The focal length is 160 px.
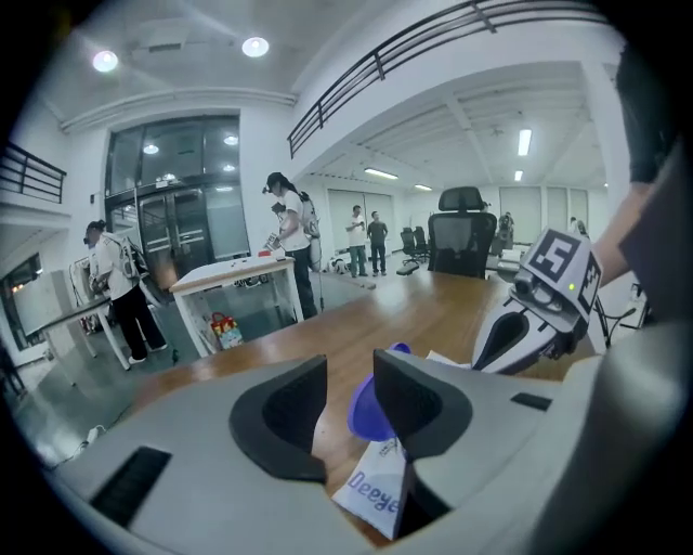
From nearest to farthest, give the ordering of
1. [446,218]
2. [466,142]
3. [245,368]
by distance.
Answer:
[245,368] → [446,218] → [466,142]

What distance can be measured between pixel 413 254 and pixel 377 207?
224.8 centimetres

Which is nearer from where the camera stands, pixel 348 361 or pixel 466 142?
pixel 348 361

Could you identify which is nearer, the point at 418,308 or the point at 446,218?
the point at 418,308

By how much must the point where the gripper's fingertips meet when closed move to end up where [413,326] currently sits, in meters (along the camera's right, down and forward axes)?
(0.134, 0.059, 0.225)

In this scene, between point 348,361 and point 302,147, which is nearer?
point 348,361

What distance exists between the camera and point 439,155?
2.821 meters

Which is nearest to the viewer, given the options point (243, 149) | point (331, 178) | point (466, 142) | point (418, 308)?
point (418, 308)

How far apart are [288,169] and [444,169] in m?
4.089

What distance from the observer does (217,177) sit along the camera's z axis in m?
2.703

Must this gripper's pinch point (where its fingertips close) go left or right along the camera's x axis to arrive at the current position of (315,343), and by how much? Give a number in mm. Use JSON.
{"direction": "left", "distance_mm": 75}

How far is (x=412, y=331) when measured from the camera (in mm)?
321

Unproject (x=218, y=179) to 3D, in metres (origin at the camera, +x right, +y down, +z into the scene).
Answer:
(-2.886, -2.140, 2.735)

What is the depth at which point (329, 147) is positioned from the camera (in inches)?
89.95

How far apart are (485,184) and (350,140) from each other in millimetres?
5056

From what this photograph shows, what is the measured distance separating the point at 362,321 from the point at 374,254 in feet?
12.150

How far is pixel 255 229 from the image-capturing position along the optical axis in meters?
3.343

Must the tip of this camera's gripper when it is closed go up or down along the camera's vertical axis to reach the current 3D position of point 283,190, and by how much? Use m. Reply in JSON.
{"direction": "up", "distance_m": 0.841}

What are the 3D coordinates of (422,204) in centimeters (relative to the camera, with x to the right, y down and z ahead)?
(281.4, -269.4, 555.3)

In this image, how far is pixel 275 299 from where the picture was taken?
214.2 cm

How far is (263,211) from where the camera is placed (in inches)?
132.89

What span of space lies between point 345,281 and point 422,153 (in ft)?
10.616

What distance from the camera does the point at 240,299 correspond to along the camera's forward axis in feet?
8.338

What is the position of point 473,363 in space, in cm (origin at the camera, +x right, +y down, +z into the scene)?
(14.7, 10.3, 14.9)

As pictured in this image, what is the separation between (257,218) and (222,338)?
3.040m

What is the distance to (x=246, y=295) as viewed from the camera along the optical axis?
2736mm

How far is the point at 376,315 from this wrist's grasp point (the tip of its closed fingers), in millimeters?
298
